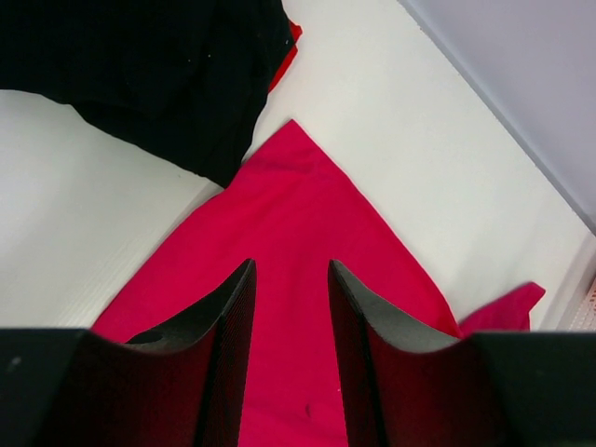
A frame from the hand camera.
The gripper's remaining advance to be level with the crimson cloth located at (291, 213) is 22.7 centimetres.
